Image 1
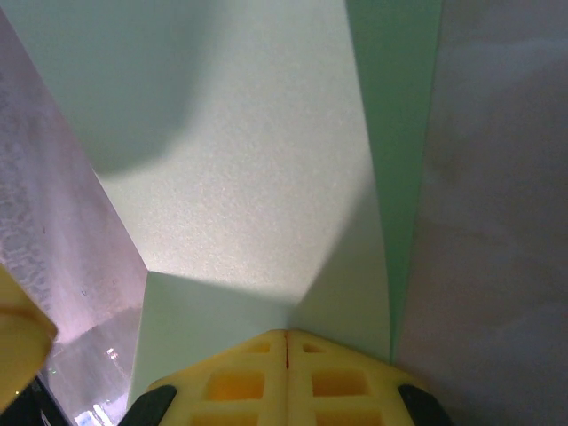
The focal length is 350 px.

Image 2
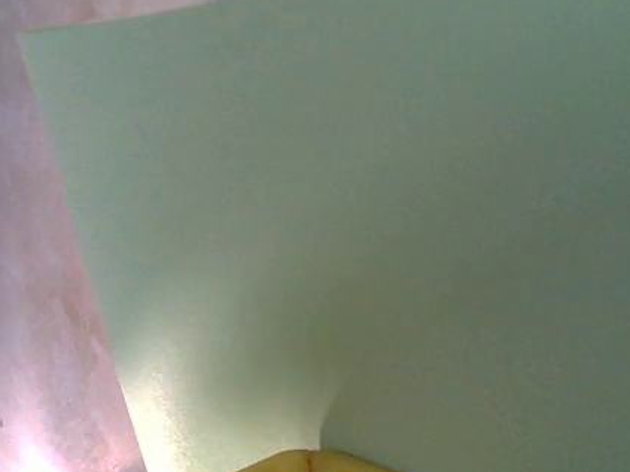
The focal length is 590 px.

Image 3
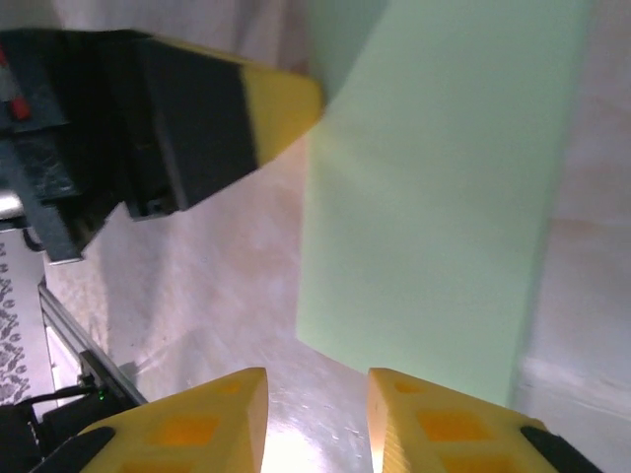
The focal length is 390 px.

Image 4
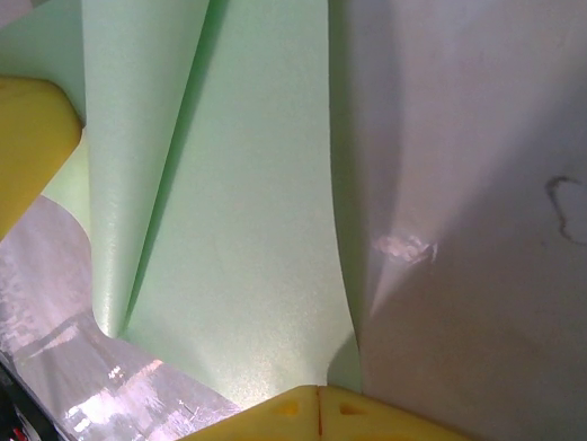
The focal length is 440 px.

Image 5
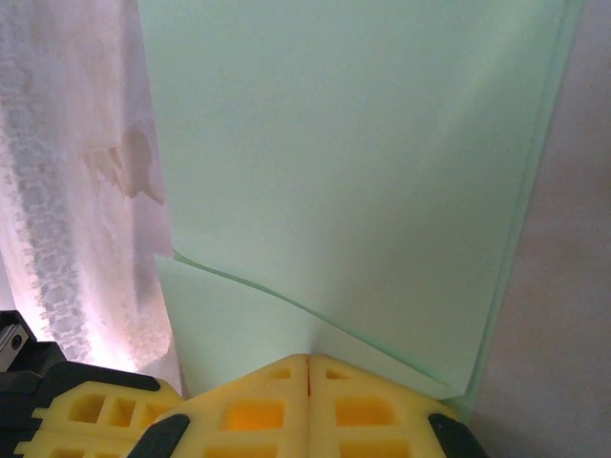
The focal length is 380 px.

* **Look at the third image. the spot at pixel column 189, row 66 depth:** 4.8 inches
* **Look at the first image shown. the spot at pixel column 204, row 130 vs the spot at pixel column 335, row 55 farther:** The spot at pixel column 204, row 130
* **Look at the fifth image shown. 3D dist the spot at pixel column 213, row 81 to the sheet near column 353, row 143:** 1.8 inches
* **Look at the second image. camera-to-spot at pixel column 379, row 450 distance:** 3.2 inches
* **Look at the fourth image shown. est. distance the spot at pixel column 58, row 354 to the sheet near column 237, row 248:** 7.8 inches
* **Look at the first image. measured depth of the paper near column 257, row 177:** 3.3 inches
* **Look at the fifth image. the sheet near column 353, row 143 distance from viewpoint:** 2.7 inches
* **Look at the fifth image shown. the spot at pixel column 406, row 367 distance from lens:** 2.8 inches
